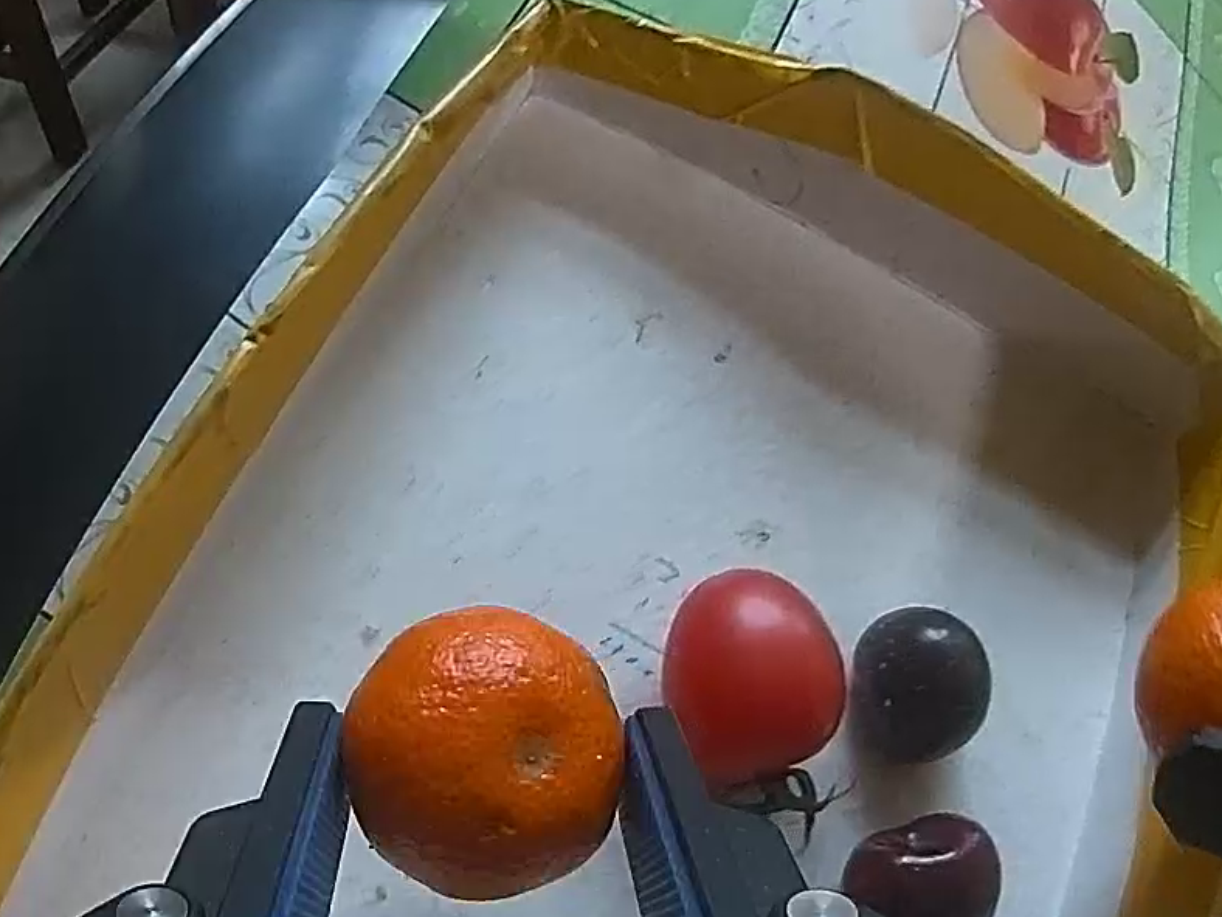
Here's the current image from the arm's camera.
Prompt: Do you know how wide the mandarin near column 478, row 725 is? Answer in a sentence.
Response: That'd be about 3.3 cm.

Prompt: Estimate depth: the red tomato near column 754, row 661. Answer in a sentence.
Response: The camera is 14.5 cm from the red tomato near column 754, row 661.

